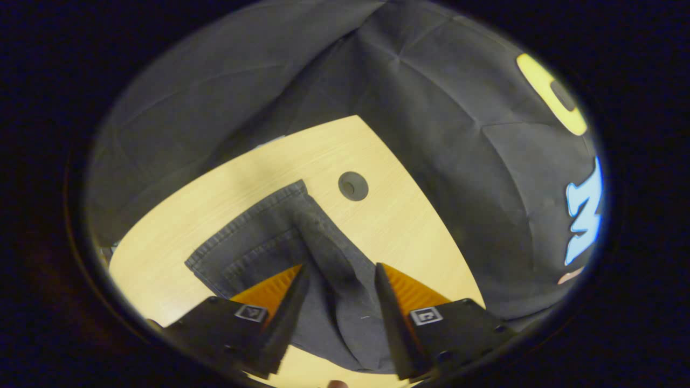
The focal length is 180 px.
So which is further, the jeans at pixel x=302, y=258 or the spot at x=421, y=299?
jeans at pixel x=302, y=258
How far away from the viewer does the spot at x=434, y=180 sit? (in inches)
21.9
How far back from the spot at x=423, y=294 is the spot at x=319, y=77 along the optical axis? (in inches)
25.8
